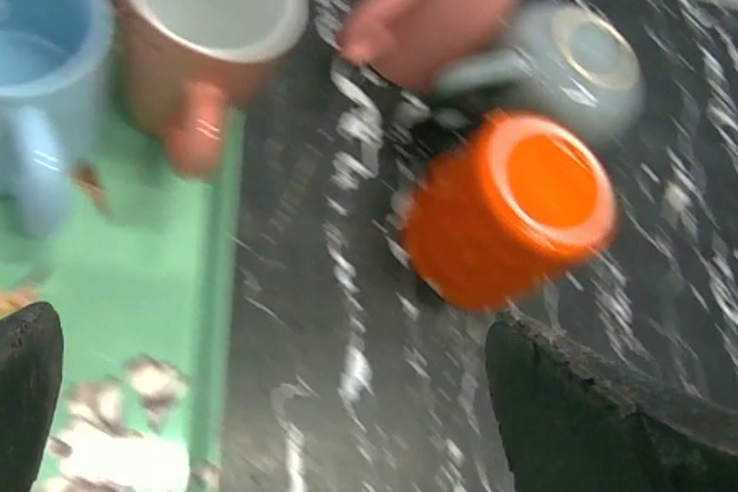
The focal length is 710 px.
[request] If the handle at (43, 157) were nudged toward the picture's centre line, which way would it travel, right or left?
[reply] Right.
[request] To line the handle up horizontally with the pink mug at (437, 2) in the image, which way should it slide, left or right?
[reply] Right.
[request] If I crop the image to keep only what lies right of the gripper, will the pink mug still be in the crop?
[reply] Yes.
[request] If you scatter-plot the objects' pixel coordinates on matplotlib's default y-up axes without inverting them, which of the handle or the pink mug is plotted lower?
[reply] The pink mug.
